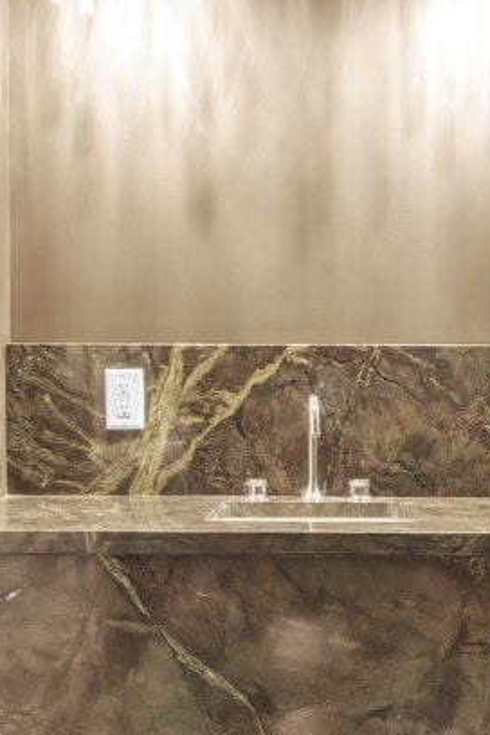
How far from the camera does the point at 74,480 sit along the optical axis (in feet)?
5.52

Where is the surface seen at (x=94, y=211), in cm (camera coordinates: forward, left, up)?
(175, 29, 30)

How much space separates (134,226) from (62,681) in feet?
3.11

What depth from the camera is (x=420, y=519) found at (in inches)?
46.7

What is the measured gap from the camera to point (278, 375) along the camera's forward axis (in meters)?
1.67

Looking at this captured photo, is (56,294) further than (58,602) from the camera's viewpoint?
Yes

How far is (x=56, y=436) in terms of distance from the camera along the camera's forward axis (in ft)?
5.55

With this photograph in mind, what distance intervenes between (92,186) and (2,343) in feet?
1.14

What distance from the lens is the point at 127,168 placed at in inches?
68.6

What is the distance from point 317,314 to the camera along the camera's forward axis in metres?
1.71

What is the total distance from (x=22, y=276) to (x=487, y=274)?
35.5 inches

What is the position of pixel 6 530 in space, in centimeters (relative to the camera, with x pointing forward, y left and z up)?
(107, 29, -20)

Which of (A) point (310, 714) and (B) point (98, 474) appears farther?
(B) point (98, 474)

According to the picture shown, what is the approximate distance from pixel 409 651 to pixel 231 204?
990 mm

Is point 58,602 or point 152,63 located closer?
point 58,602

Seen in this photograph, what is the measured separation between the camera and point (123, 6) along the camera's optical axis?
177 cm

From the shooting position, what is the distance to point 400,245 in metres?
1.70

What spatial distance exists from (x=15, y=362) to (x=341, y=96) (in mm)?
810

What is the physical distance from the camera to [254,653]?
103 centimetres

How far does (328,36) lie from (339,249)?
41 centimetres

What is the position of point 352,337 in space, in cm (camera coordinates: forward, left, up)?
(170, -21, 6)
